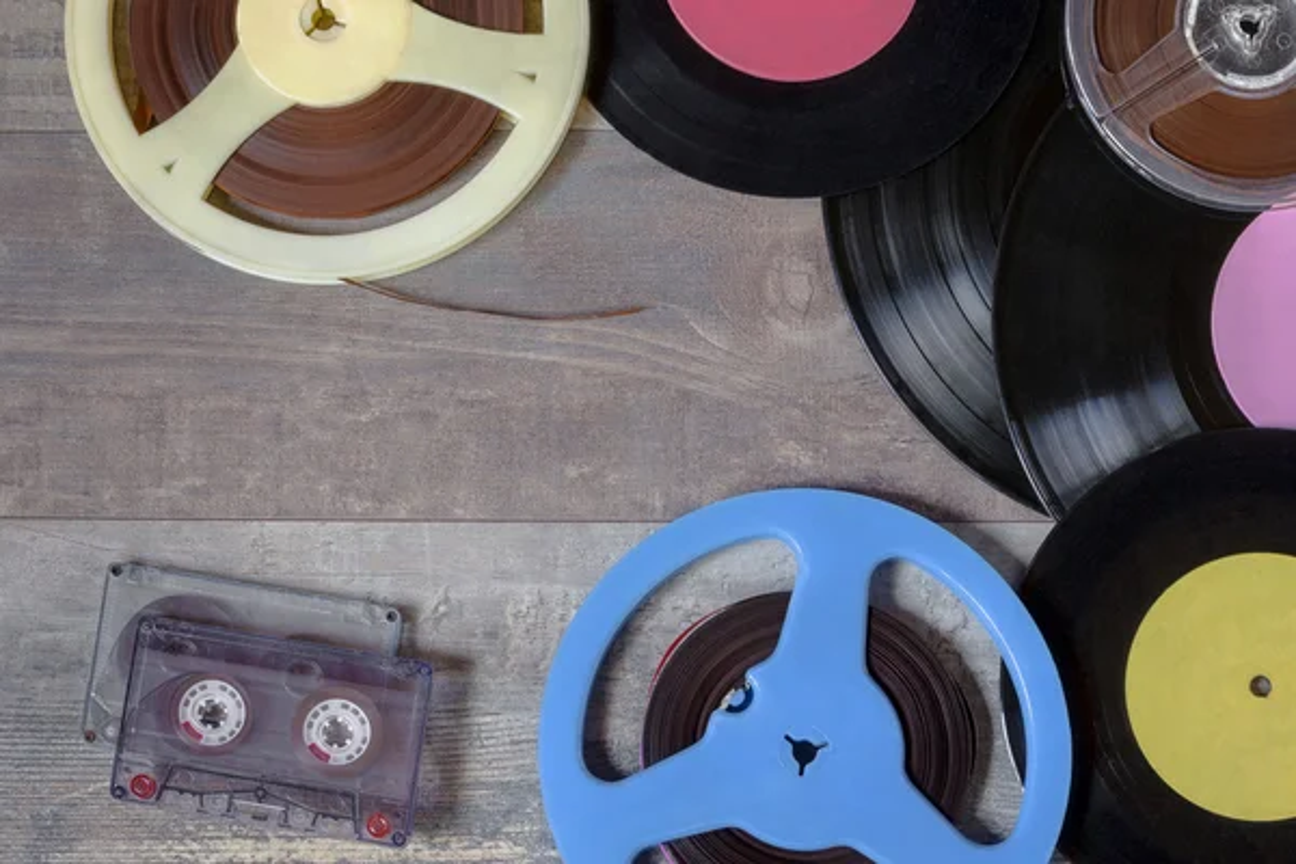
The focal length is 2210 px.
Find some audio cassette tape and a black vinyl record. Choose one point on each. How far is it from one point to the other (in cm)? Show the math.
Audio cassette tape: at (273, 733), depth: about 74.4 cm
Black vinyl record: at (1107, 316), depth: about 73.1 cm
Offset across the image: about 31.2 cm
Depth offset = 74.4 - 73.1 = 1.3 cm
Straight-line distance = sqrt(offset across the image^2 + depth offset^2) = sqrt(31.2^2 + 1.3^2) = 31.2 cm
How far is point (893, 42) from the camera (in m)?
0.741
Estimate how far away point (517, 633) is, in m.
0.748
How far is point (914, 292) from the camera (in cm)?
74.4
